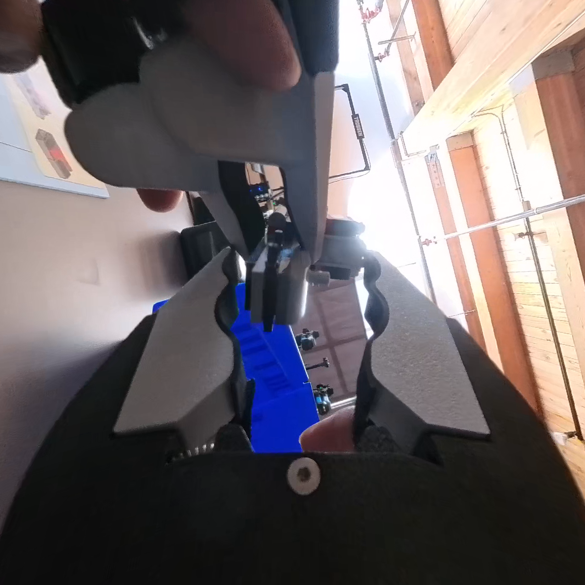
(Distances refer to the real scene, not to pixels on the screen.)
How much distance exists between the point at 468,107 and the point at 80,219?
3515 millimetres

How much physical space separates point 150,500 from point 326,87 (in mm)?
107

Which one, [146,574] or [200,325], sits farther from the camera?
[200,325]

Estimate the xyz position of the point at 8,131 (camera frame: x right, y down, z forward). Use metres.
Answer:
(-0.135, -0.077, 0.139)

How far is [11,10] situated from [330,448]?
0.501ft

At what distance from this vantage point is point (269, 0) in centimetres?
6.2

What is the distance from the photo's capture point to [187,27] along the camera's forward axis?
0.06 metres

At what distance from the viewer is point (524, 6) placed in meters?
1.66

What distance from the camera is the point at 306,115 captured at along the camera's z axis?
3.30 inches

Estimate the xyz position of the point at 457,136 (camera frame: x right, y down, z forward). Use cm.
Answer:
(199.3, -188.0, 326.2)

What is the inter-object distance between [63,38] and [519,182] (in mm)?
3781

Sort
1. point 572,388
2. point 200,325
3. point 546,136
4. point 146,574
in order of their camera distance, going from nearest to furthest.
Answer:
point 146,574
point 200,325
point 546,136
point 572,388

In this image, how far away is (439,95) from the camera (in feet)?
8.69

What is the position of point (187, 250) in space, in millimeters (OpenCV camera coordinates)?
(-118, -49, 329)

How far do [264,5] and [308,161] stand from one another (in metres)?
0.04

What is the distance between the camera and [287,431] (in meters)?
0.39

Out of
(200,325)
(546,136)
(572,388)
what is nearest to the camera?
(200,325)

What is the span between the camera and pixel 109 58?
8.5 cm

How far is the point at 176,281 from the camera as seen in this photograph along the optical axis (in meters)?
0.30

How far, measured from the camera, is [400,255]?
13.024 ft

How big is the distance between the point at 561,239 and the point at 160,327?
3.13 meters

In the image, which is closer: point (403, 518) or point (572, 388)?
point (403, 518)

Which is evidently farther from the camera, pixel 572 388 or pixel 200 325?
pixel 572 388
